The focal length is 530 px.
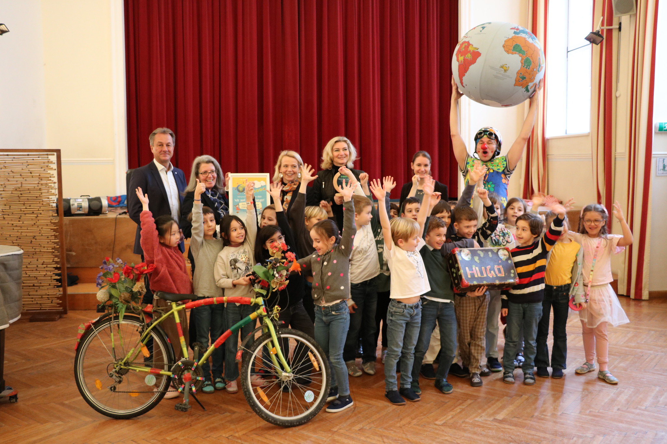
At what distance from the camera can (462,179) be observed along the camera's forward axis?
278 inches

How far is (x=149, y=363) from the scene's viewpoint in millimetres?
2754

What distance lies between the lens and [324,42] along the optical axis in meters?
6.85

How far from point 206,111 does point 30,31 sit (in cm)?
208

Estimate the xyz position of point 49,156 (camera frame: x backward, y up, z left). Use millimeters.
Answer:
(-4797, 595, 2569)

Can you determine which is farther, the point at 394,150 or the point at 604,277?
the point at 394,150

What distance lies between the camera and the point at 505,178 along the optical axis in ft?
11.8

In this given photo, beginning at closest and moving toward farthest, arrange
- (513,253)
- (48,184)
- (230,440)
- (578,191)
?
(230,440)
(513,253)
(48,184)
(578,191)

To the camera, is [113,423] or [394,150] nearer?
[113,423]

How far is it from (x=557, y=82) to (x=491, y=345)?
4.39m

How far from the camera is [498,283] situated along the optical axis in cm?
301

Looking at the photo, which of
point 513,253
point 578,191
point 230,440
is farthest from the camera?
point 578,191

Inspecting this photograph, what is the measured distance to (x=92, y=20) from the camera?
629cm

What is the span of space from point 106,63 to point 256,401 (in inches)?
205

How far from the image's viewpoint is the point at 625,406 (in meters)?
2.80

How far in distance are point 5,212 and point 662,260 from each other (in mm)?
6080

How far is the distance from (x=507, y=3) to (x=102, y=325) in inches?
246

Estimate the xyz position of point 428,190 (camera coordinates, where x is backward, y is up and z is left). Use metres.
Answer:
(-2.99, 0.18, -0.53)

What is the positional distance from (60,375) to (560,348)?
314 cm

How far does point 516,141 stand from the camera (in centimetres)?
350

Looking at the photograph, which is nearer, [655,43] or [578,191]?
[655,43]

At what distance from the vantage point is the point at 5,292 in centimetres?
293

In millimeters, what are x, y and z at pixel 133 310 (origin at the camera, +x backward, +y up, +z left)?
(-2734, -455, 1030)
